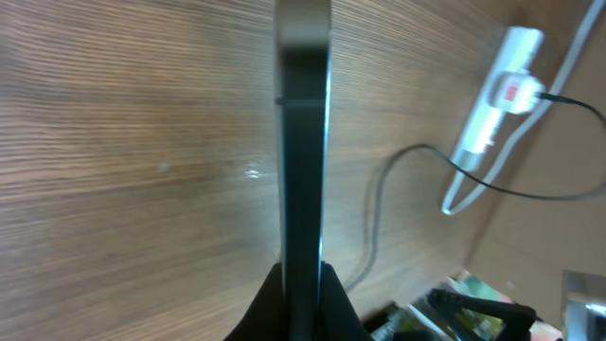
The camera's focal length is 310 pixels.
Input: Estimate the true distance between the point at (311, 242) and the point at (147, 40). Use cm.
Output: 15.5 centimetres
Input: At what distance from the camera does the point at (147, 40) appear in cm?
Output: 16.2 centimetres
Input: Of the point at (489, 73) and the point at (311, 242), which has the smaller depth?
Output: The point at (311, 242)
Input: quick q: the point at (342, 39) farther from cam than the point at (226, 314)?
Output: No
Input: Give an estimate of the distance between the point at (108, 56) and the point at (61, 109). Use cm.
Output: 3.5 centimetres
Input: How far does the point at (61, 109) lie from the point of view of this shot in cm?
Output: 15.2 centimetres
